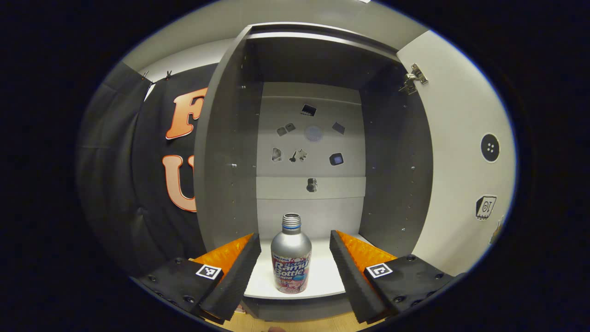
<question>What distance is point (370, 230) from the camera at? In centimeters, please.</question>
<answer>Approximately 37.8 centimeters.</answer>
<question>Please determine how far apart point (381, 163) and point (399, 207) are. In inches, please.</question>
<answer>Somewhere around 5.9 inches.</answer>
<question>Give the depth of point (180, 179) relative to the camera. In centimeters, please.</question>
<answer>Depth: 56.6 centimeters.</answer>
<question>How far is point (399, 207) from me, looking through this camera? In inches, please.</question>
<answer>It's 10.8 inches away.</answer>
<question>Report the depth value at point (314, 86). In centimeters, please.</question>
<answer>About 45.7 centimeters.</answer>
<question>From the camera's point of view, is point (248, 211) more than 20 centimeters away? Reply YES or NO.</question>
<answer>YES</answer>
